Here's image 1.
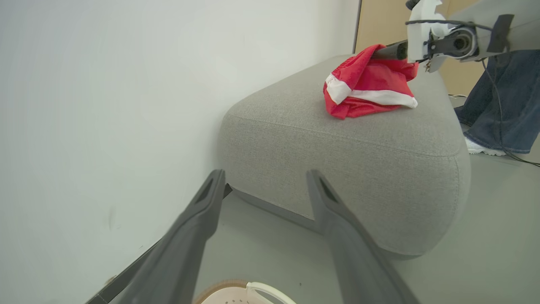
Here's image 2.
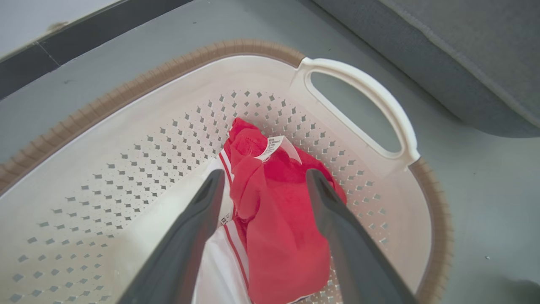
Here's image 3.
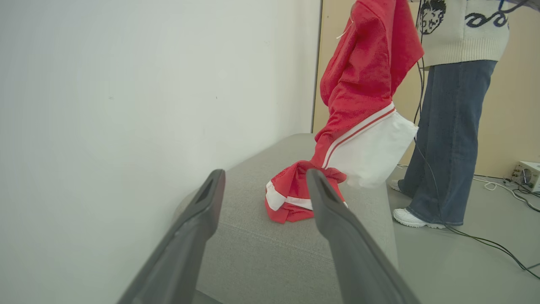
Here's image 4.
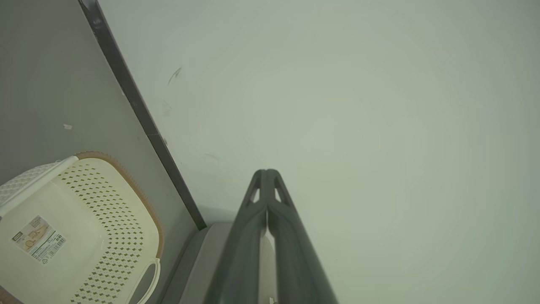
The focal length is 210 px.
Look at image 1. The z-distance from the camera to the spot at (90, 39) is 12 in.
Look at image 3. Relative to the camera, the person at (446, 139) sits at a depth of 30 in.
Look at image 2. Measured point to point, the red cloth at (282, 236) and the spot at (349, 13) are 14 in apart.
